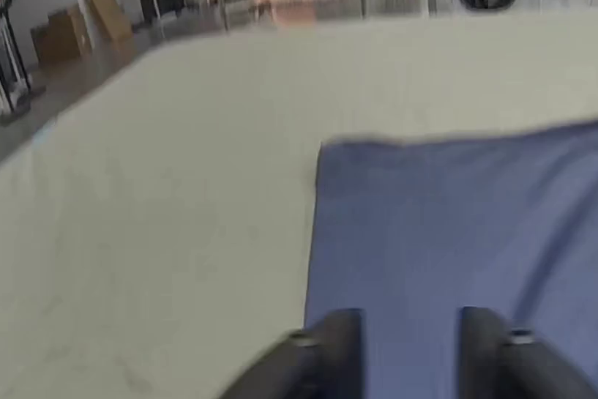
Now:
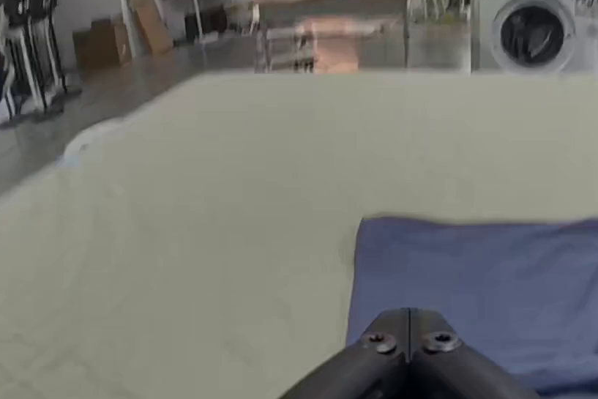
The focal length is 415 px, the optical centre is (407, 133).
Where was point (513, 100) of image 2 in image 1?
[465, 36]
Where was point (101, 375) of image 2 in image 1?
[84, 313]
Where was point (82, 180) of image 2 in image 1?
[54, 150]
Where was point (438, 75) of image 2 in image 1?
[392, 19]
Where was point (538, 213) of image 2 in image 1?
[489, 129]
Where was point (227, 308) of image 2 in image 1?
[198, 236]
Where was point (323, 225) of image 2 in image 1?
[284, 156]
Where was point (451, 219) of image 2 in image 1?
[406, 140]
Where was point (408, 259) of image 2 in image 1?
[365, 176]
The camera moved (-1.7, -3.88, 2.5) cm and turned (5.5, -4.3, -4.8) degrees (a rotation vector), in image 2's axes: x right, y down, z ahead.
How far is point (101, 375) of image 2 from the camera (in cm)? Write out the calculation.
Match in image 1: (84, 313)
Lens distortion: too large to triangulate
Estimated depth: about 22.3 cm
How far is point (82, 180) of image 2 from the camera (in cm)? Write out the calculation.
Match in image 1: (54, 150)
Lens distortion: too large to triangulate
Estimated depth: about 49.5 cm
